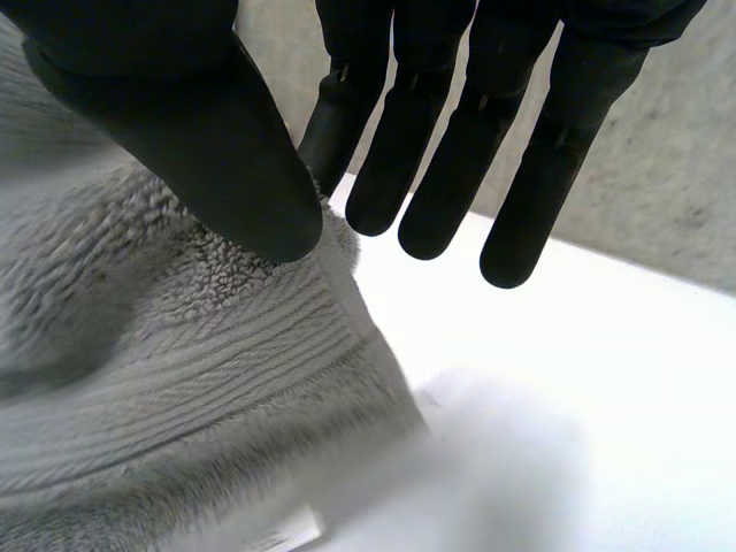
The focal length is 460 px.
[request] Based on this photo, what's the distance between the surface at [628, 240] and the surface at [689, 109]? Tell me briefly.
[reply] Somewhere around 6.1 inches.
[request] Would you say the surface at [557, 266] or the surface at [534, 119] is farther from the camera? Tell me briefly.
[reply] The surface at [534, 119] lies farther out.
[request] The surface at [689, 109] nearer to the lens than the surface at [513, 132]? Return a boolean.
[reply] true
[request] How far is the surface at [313, 30] located from the surface at [534, 119]? Tell me briefly.
[reply] approx 15.6 inches
